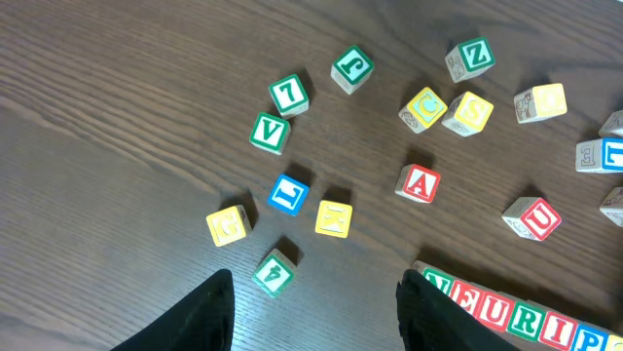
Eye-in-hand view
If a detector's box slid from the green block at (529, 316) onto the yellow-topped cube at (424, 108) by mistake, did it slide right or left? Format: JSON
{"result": "left"}
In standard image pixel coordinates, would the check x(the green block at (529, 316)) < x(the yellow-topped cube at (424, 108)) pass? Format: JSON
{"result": "no"}
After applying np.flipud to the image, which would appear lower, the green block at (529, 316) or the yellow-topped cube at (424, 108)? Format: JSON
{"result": "the yellow-topped cube"}
